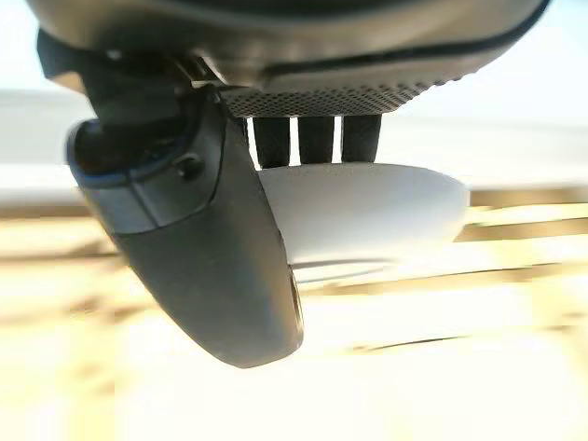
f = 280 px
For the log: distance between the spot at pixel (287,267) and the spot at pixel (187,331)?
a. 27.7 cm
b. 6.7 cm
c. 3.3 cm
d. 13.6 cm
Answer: c.
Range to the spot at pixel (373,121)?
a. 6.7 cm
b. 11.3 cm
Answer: b.
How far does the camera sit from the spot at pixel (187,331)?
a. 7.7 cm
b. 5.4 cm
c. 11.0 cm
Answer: a.
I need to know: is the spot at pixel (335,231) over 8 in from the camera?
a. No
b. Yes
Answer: a.
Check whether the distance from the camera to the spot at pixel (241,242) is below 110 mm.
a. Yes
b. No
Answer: a.
